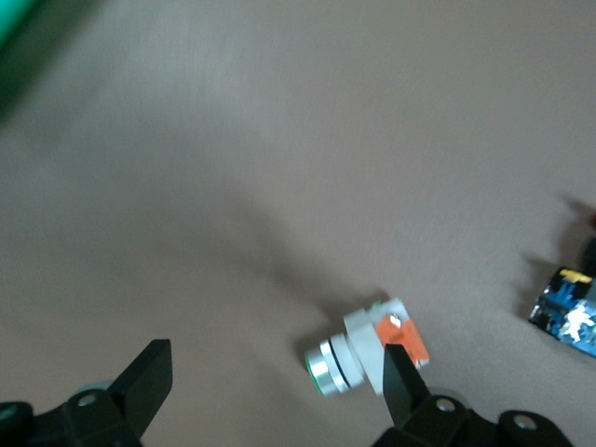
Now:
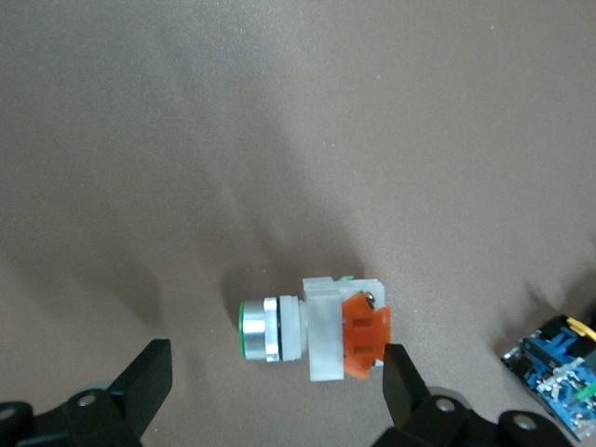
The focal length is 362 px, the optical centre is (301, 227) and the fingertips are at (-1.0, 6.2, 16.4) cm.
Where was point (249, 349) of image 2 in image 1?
[322, 387]
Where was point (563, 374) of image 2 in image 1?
[575, 317]
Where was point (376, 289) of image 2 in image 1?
[398, 306]
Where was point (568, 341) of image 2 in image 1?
[570, 288]
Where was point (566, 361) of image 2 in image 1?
[572, 306]
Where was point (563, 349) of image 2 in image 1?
[569, 296]
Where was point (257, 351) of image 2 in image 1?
[329, 386]
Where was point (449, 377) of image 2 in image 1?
[491, 351]
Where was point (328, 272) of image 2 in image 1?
[360, 305]
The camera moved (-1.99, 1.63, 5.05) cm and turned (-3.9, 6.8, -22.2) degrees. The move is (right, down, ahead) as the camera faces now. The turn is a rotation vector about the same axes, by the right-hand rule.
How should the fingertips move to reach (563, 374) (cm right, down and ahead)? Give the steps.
Match in image 1: (575, 317)
Lens distortion: small
Without the rotation = (575, 317) rotated by (3.9, -6.8, 22.2) degrees = (465, 366)
Parallax in x = 465 - 563 = -98 px
Pixels from centre = 465 - 301 = 164 px
Depth = (focal length × move right - pixels from centre × move ahead) / parallax = (362 × (-1.99) - 164 × 5.05) / (-98) = (-720.38 - 828.2) / (-98) = -1548.58 / (-98) = 15.8 cm
Right of the camera ≈ 11.6 cm
Down from the camera ≈ 6.5 cm
Offset = (right, down, depth) - fingertips = (11.6, 6.5, 15.8) - (-1.0, 6.2, 16.4) = (12.6, 0.3, -0.6) cm
Would the fingertips close on that exact spot? no
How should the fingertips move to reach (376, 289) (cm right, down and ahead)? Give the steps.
Match in image 1: (398, 306)
Lens distortion: small
Without the rotation = (398, 306) rotated by (3.9, -6.8, 22.2) degrees = (322, 301)
Parallax in x = 322 - 376 = -54 px
Pixels from centre = 322 - 301 = 21 px
Depth = (focal length × move right - pixels from centre × move ahead) / parallax = (362 × (-1.99) - 21 × 5.05) / (-54) = (-720.38 - 106.05) / (-54) = -826.43 / (-54) = 15.3 cm
Right of the camera = (x - centre x) × depth / focal length = (376 - 301) × 15.3 / 362 = 3.2 cm
Down from the camera = (y - centre y) × depth / focal length = (289 - 227) × 15.3 / 362 = 2.6 cm
Offset = (right, down, depth) - fingertips = (3.2, 2.6, 15.3) - (-1.0, 6.2, 16.4) = (4.2, -3.6, -1.1) cm
Would the fingertips close on that exact spot? no
